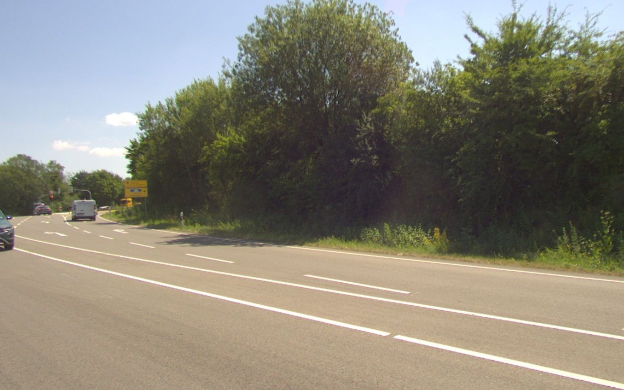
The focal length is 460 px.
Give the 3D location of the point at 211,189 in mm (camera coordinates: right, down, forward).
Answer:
(-8736, -429, 41000)

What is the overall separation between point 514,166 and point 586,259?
6.63 m

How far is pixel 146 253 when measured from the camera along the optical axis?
51.3 ft

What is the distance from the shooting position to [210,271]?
429 inches

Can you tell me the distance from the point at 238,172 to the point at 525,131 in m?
21.3

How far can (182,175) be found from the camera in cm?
4350

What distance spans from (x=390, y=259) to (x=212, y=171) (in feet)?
88.2

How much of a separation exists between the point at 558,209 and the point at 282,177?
1631 cm

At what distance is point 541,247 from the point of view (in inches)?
510

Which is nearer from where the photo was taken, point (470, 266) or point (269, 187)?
point (470, 266)

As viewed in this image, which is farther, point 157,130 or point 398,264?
point 157,130

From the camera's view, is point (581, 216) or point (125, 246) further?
point (125, 246)

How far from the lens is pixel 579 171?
1373cm

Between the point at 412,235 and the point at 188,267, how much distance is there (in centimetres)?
772

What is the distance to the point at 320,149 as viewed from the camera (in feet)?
81.7

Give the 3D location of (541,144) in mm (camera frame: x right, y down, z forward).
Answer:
(7520, -1604, 14520)

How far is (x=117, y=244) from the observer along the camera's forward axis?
67.1 ft

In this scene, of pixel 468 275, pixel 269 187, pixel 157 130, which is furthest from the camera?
pixel 157 130

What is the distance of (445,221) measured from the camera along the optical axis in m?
18.2

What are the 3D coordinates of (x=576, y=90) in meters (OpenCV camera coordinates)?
(8.56, -3.29, 14.28)

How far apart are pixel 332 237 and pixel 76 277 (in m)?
10.5

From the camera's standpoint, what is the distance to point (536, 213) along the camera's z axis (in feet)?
48.4

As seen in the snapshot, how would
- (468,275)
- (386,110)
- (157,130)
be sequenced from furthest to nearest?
(157,130) > (386,110) > (468,275)
